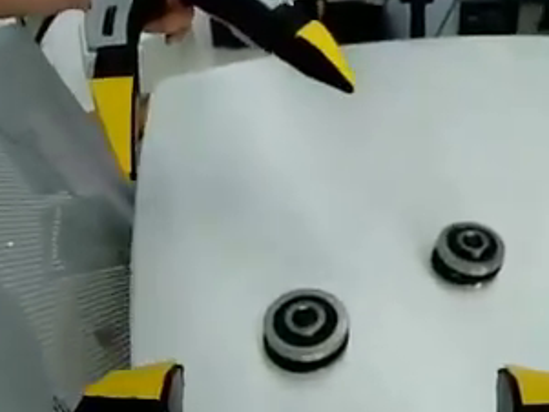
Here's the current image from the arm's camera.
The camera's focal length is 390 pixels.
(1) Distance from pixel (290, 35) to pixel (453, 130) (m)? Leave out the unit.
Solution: 0.226
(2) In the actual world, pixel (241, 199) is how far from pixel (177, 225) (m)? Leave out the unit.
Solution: 0.053
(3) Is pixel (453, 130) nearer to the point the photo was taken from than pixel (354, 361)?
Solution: no
